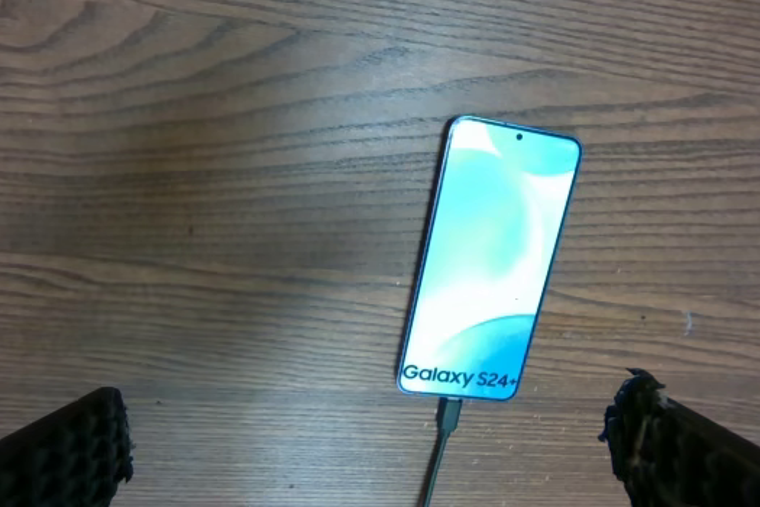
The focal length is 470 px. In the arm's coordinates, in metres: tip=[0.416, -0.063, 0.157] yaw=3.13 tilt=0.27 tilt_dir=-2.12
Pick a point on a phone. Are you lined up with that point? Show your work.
Phone: pixel (508, 165)
Spot straight below the gripper: (312, 244)
Offset right in the picture ~ 0.103 m
Offset up in the picture ~ 0.042 m
Picture right, in the arm's axes = (cos(yaw), sin(yaw)) = (cos(3.13), sin(3.13)) = (-1.000, 0.012)
Picture up, in the arm's axes = (-sin(yaw), cos(yaw)) = (-0.012, -1.000)
Move = offset right * picture right + offset up * picture up = 0.103 * (-1.000, 0.012) + 0.042 * (-0.012, -1.000) = (-0.104, -0.041) m
Target = tip + move = (0.416, -0.063) + (-0.104, -0.041) = (0.312, -0.104) m
Length of the move = sqrt((-0.104)**2 + (-0.041)**2) = 0.112 m
Lined up (within 0.02 m)? 0.112 >= 0.02, so no
